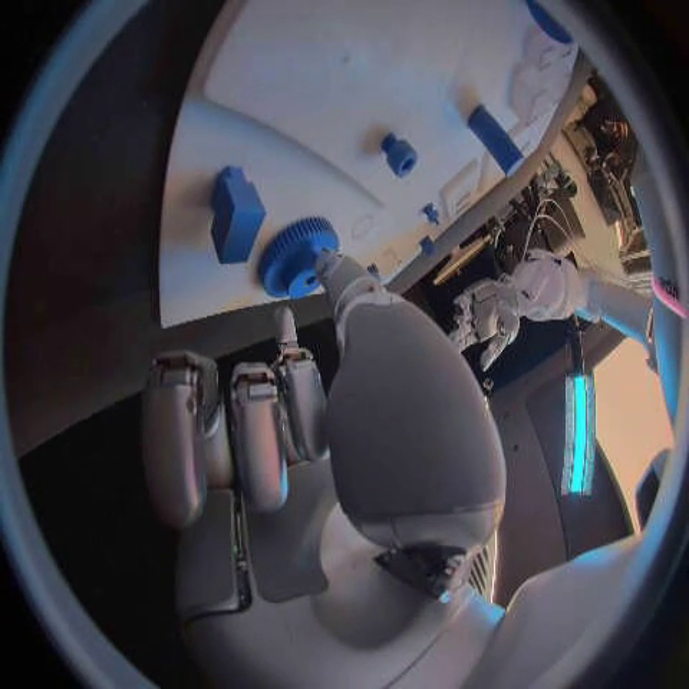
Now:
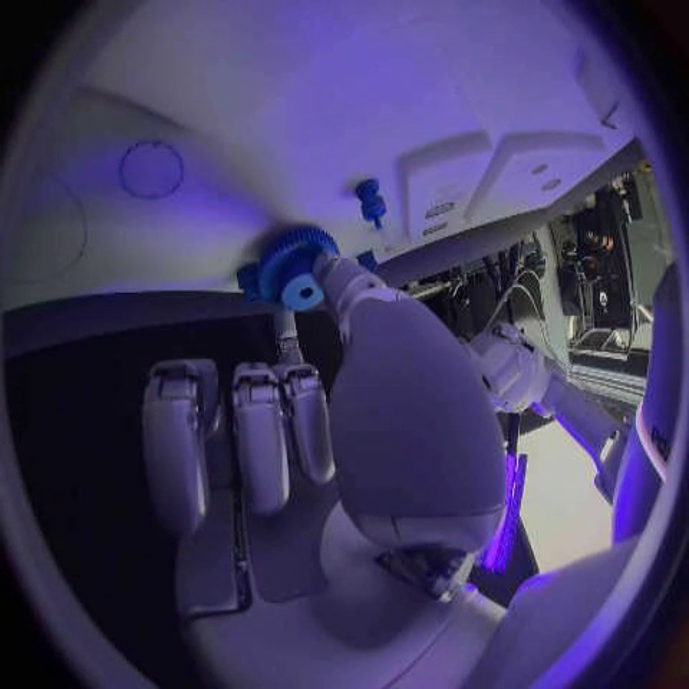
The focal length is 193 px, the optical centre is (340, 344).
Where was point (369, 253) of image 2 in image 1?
[427, 237]
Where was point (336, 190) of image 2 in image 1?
[415, 213]
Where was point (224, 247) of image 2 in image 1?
[365, 256]
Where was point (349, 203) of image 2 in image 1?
[420, 216]
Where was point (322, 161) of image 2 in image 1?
[412, 205]
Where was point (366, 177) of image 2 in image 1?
[427, 202]
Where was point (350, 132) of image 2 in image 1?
[423, 192]
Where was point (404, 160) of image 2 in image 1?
[442, 189]
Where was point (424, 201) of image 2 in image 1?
[454, 199]
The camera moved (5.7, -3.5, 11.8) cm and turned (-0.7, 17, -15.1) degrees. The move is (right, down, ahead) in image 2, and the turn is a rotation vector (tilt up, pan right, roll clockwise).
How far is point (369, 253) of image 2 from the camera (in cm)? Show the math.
In image 1: (427, 237)
Lens distortion: too large to triangulate
Depth ≈ 19.6 cm
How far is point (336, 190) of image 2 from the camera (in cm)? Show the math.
In image 1: (415, 213)
Lens distortion: too large to triangulate
Depth ≈ 9.3 cm
